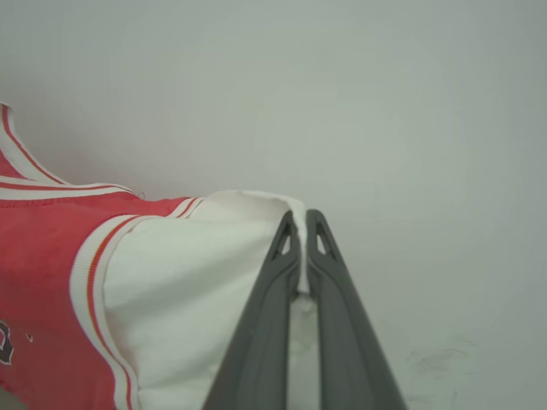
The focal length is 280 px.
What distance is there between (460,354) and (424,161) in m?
0.262

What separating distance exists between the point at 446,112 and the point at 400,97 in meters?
0.053

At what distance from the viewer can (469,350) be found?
0.337 metres

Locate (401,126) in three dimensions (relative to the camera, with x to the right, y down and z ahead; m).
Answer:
(0.140, -0.087, 0.293)

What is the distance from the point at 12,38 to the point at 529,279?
65.1cm

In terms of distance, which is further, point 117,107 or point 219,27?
point 117,107

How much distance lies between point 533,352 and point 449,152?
0.925 feet

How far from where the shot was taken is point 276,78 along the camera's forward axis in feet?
0.951

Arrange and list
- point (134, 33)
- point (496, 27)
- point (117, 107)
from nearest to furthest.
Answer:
point (496, 27)
point (134, 33)
point (117, 107)

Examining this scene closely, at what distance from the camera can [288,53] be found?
27.9cm

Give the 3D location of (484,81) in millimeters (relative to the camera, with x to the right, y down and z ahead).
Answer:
(208, -123, 250)

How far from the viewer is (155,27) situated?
28.3cm

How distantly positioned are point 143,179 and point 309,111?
0.214 m

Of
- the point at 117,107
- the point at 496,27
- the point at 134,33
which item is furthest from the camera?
the point at 117,107

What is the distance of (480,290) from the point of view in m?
0.323

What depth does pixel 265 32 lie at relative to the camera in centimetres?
27.4

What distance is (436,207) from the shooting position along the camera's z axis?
32.4 centimetres

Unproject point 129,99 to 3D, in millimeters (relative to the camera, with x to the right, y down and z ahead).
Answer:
(-157, -116, 313)

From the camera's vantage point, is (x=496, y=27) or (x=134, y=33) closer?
(x=496, y=27)

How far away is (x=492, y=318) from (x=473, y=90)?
0.277 m

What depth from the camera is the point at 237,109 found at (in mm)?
306

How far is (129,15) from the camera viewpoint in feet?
0.925

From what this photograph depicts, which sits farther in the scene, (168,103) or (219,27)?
(168,103)
